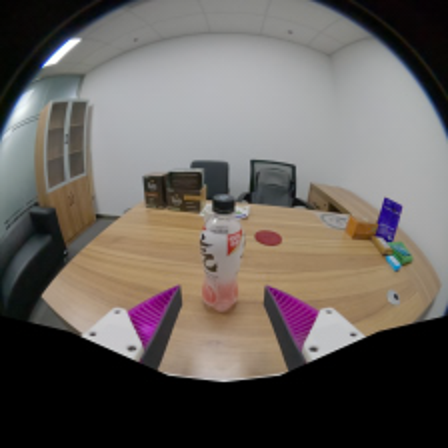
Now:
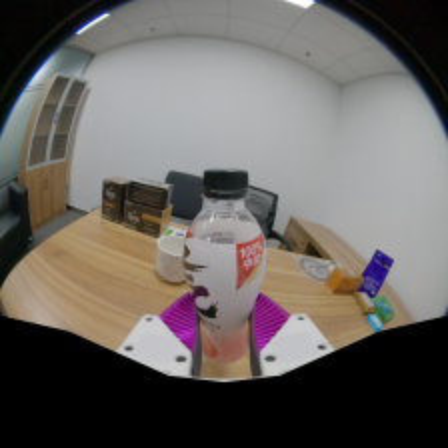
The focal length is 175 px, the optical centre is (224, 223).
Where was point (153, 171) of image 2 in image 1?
[175, 165]
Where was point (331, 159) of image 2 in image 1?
[337, 124]
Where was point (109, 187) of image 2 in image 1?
[149, 180]
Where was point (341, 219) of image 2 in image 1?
[356, 179]
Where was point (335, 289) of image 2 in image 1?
[353, 234]
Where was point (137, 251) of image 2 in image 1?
[185, 224]
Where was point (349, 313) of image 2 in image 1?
[368, 253]
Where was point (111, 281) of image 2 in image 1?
[170, 246]
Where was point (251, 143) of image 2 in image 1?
[260, 122]
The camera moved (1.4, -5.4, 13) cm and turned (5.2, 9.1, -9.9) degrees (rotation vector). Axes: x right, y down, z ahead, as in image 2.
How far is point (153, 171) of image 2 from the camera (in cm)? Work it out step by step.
Match in image 1: (175, 165)
Lens distortion: too large to triangulate
Depth by eye ≈ 165.9 cm
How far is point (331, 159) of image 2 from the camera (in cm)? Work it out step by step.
Match in image 1: (337, 124)
Lens distortion: too large to triangulate
Depth by eye ≈ 161.4 cm
